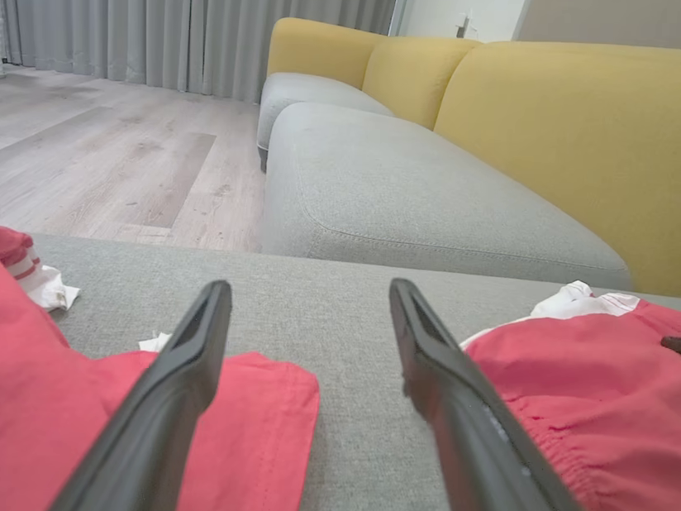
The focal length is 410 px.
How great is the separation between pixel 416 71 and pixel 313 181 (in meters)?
1.34

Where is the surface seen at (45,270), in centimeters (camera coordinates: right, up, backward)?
(-17.8, -0.9, -22.8)

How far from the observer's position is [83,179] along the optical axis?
130.2 cm

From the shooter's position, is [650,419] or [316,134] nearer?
[650,419]

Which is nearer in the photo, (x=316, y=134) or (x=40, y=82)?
(x=316, y=134)

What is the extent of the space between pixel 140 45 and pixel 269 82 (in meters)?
1.62

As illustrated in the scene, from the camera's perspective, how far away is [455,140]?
4.581 ft

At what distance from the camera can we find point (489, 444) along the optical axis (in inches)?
2.54

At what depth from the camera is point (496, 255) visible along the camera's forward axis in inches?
22.98

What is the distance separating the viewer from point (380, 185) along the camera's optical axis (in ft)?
2.16

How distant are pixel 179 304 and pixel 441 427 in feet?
0.72

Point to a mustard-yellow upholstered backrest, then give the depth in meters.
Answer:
[604, 152], 0.807 meters

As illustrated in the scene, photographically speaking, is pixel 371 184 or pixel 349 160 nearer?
pixel 371 184

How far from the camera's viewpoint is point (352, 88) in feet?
7.32

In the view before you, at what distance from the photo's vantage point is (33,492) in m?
0.11

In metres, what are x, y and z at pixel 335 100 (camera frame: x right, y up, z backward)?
(-0.020, 0.647, -1.694)

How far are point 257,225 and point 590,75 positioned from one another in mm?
924

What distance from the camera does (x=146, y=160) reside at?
1576mm
